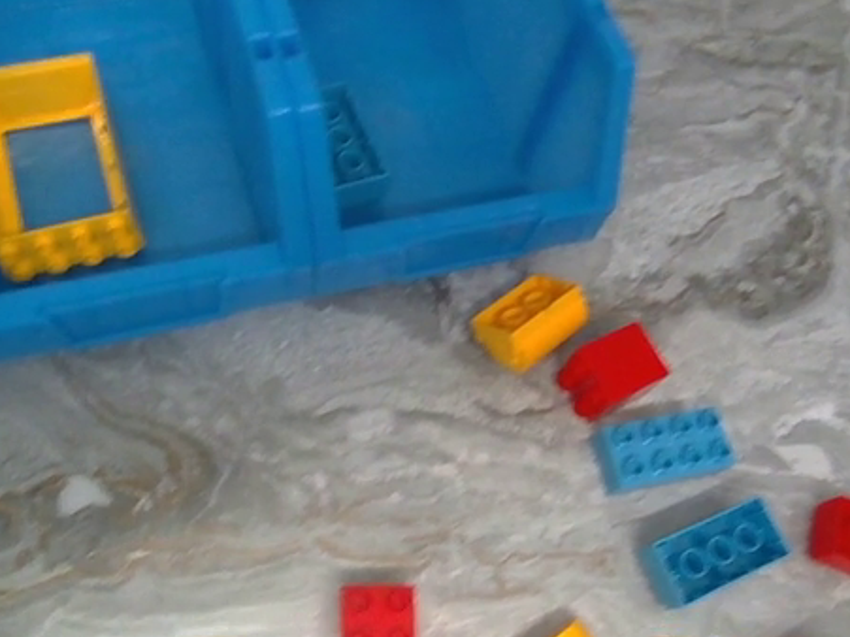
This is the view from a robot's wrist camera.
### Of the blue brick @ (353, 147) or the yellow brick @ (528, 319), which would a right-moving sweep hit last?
The yellow brick

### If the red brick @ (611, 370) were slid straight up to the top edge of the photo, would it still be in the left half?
No

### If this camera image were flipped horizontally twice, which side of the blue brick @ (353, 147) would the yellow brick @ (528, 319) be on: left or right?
Right

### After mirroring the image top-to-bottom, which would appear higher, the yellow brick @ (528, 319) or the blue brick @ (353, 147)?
The yellow brick

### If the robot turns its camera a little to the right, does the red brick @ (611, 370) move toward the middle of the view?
Yes

